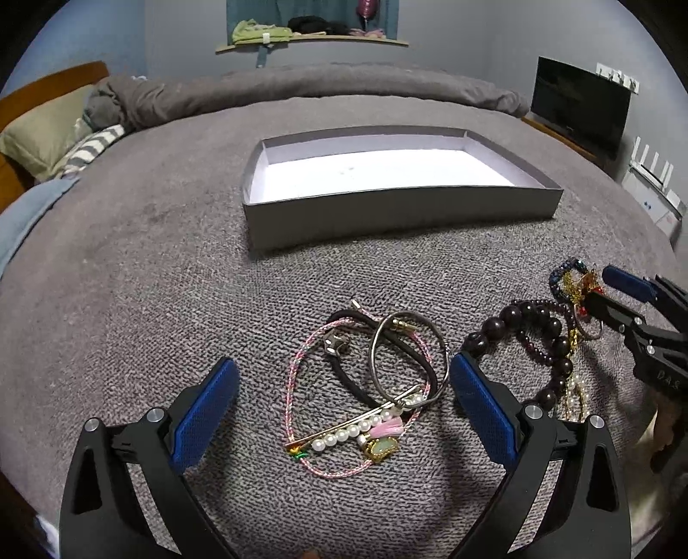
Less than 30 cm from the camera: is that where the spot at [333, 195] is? yep
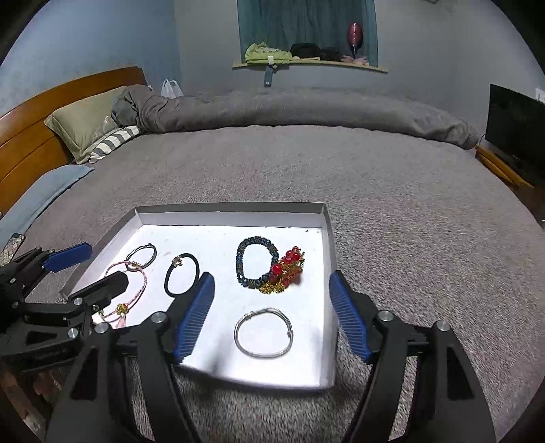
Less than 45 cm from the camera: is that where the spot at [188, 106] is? nope
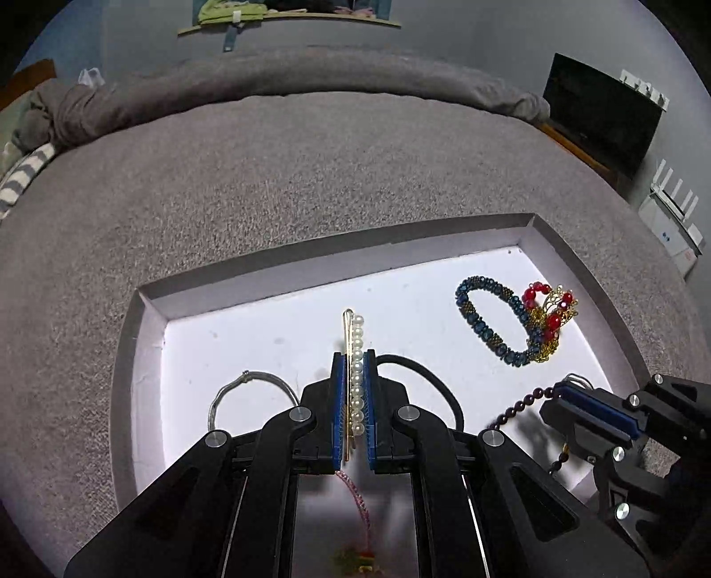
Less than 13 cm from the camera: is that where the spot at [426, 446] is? yep
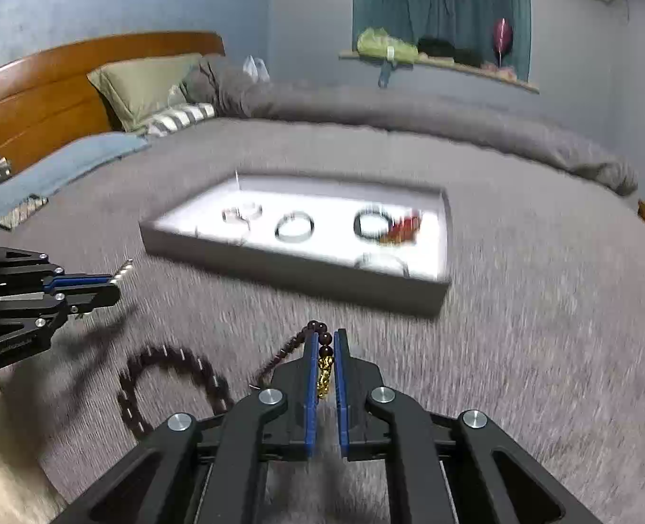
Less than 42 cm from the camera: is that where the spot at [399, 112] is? nope
